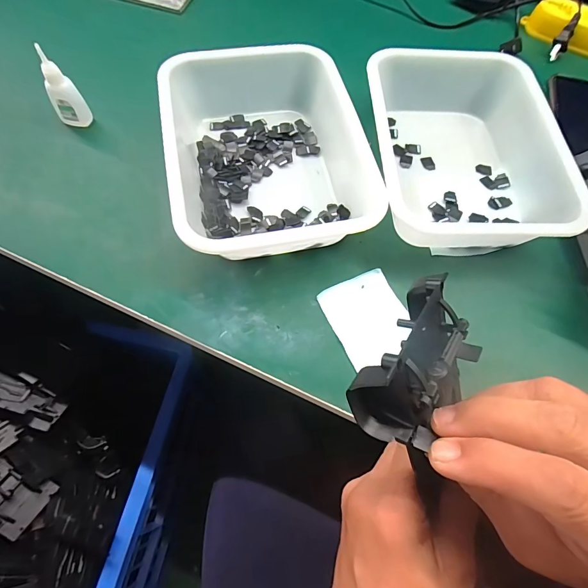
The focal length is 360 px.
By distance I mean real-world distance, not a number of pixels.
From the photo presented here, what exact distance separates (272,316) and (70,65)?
0.426 m

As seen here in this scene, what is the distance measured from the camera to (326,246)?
35.4 cm

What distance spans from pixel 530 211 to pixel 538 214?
0.012 meters

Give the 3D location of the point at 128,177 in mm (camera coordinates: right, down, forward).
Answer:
(-181, -128, 395)

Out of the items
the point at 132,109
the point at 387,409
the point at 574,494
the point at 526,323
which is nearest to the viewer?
the point at 574,494

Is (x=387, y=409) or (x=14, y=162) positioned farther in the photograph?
(x=14, y=162)

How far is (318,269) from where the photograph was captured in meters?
0.351

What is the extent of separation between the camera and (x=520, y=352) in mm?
331

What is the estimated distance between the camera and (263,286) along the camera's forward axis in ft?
1.121

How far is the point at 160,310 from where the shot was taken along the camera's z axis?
326 mm

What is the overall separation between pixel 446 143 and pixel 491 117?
0.066 meters

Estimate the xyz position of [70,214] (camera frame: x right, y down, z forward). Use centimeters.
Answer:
(-22.5, -8.0, 36.5)

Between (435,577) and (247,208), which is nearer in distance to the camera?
(435,577)

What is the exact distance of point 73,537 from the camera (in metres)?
0.469

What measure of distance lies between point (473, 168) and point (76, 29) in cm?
56.5

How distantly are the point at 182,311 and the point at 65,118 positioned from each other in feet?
0.889

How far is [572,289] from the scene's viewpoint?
0.358 metres

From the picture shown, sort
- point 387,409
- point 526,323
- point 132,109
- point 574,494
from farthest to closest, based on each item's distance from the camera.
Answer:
1. point 132,109
2. point 526,323
3. point 387,409
4. point 574,494

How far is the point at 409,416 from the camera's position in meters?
0.165

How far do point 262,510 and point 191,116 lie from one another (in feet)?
1.498

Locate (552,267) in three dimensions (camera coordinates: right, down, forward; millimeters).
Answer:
(264, -27, 370)

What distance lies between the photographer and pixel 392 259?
362 mm

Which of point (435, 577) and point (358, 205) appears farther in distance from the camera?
point (358, 205)
